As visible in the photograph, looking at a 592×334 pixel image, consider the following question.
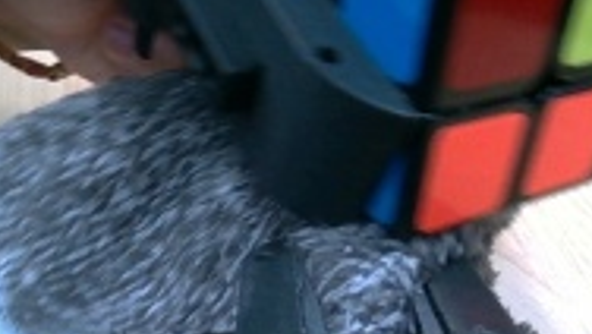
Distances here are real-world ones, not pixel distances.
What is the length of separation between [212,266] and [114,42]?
0.314 ft

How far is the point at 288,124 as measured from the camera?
86 millimetres

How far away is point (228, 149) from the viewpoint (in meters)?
0.123

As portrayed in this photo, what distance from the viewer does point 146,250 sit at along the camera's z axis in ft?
0.363

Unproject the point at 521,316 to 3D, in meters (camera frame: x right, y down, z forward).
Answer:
(0.084, 0.056, 0.250)

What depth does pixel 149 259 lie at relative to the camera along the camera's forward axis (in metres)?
0.110

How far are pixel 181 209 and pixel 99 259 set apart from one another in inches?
0.62

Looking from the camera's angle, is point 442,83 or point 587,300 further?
point 587,300

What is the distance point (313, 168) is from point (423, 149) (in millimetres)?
14

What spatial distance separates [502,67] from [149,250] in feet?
0.201

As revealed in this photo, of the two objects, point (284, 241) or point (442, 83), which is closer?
point (442, 83)

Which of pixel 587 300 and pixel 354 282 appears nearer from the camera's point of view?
pixel 354 282

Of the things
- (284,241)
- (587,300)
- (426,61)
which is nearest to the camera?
(426,61)

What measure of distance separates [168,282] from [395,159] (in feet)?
0.143

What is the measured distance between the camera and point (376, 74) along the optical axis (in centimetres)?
8.1

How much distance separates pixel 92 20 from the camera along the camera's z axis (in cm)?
18.1

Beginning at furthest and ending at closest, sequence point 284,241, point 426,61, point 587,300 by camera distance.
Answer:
point 587,300
point 284,241
point 426,61

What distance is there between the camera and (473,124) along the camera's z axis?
83mm

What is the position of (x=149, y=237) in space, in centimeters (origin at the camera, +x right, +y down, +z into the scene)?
(-2.4, 1.2, 11.2)

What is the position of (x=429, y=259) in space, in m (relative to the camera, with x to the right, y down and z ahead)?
(0.018, 0.013, 0.094)

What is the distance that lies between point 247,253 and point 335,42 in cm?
3.6

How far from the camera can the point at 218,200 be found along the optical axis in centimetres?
11.5

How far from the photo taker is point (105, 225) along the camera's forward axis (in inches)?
4.47
